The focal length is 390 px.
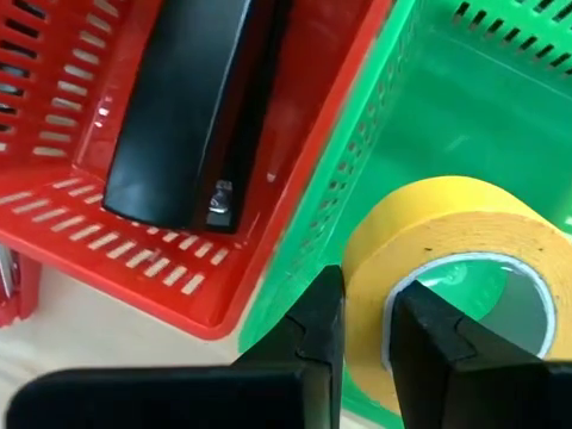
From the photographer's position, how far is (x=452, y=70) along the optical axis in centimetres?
15.3

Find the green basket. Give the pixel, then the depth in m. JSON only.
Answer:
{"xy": [514, 109], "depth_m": 0.152}

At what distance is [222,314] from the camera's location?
0.404 feet

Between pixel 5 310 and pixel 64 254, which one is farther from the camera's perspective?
pixel 5 310

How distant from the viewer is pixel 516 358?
0.058 m

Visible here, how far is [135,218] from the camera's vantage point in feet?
0.398

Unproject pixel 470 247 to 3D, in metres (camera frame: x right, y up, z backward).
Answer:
(0.041, -0.007, -0.082)

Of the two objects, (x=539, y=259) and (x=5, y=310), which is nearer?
(x=539, y=259)

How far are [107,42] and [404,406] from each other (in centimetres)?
17.2

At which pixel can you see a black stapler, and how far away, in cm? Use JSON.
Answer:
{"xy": [193, 109], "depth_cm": 12.1}

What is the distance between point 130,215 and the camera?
122 millimetres

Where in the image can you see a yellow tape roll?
(466, 274)

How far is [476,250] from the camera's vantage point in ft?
0.270

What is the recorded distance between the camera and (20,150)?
15.7 cm

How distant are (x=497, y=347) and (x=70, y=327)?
19.4 centimetres

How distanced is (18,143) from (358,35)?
0.131 metres

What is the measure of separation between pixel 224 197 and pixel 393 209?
88 mm

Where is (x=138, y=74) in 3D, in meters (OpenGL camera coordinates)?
(-0.045, 0.043, -0.125)

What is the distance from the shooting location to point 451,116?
15.6 cm

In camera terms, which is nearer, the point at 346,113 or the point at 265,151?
the point at 346,113
